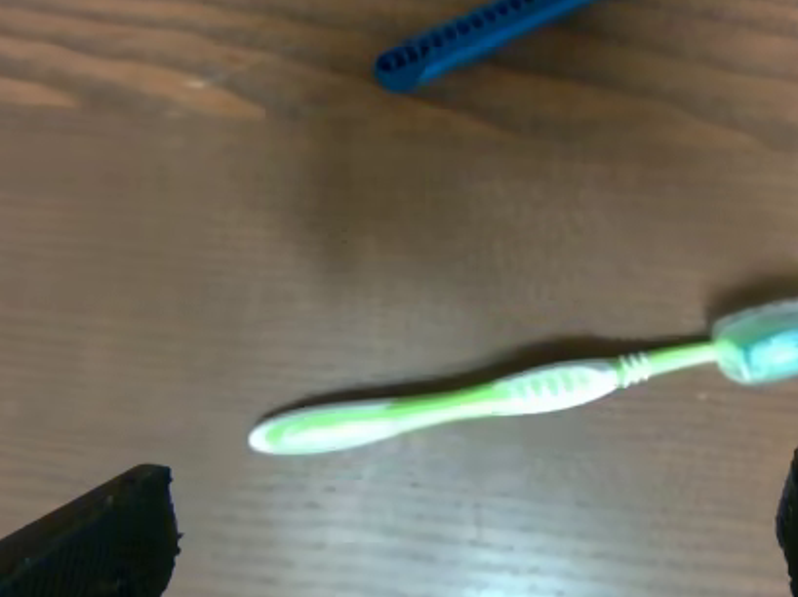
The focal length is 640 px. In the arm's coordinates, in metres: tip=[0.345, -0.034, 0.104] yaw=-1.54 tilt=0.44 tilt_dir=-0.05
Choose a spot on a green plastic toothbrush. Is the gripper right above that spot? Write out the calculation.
Green plastic toothbrush: pixel (775, 340)
Where the gripper would land: (448, 366)
Gap right in the picture ≈ 0.097 m
Gap up in the picture ≈ 0.013 m
Picture right, in the arm's axes = (cos(yaw), sin(yaw)) = (cos(-1.54), sin(-1.54)) = (0.031, -1.000)
Picture up, in the arm's axes = (-sin(yaw), cos(yaw)) = (1.000, 0.031)
Move = gap right * picture right + gap up * picture up = 0.097 * (0.031, -1.000) + 0.013 * (1.000, 0.031) = (0.016, -0.097) m
Goal = tip + move = (0.345, -0.034) + (0.016, -0.097) = (0.361, -0.131) m
Distance to move = sqrt(0.016^2 + (-0.097)^2) = 0.098 m
Lined up (within 0.02 m)? 0.098 >= 0.02, so no
